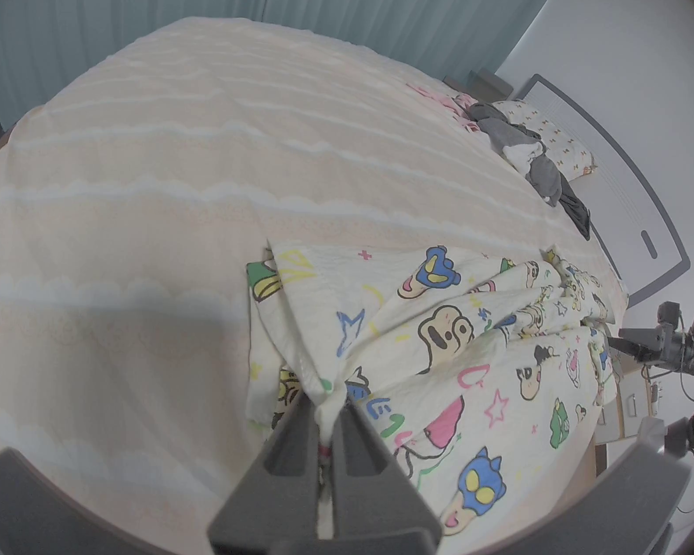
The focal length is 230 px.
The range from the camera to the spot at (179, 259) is 9.8 cm.
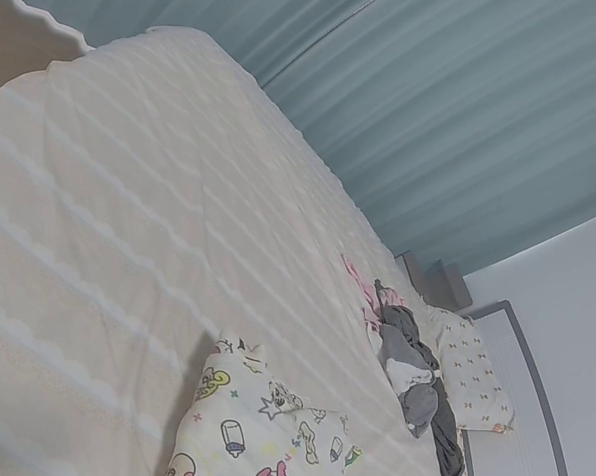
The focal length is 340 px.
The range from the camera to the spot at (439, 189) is 184.4 cm.
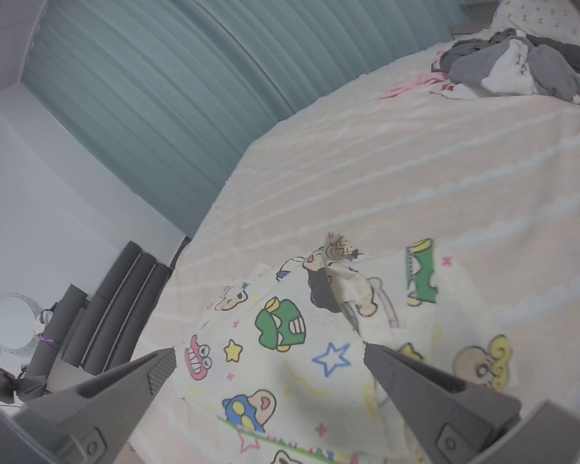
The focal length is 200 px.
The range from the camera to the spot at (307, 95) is 119.7 cm.
